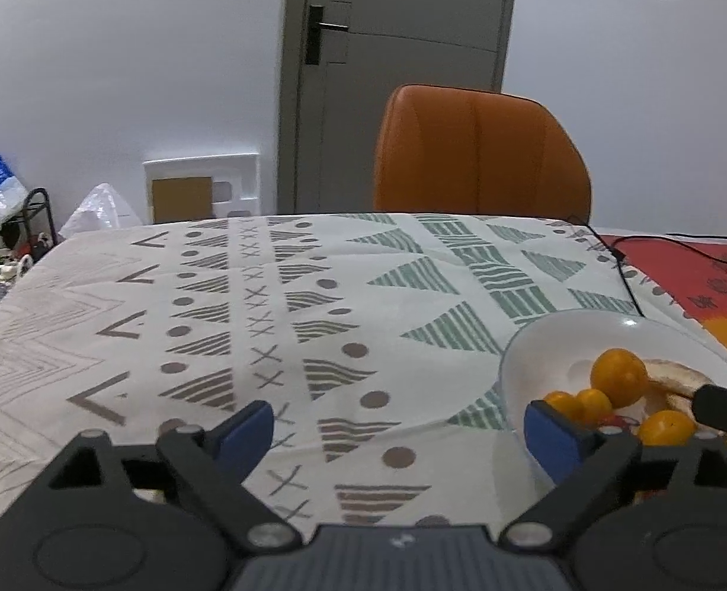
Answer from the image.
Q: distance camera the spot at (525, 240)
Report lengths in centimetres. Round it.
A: 50
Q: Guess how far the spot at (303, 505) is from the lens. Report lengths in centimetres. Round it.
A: 20
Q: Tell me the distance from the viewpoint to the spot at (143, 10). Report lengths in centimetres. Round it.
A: 121
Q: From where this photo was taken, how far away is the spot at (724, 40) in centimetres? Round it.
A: 60
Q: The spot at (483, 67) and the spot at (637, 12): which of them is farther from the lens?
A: spot at (483, 67)
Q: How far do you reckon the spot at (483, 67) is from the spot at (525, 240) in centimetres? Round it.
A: 141
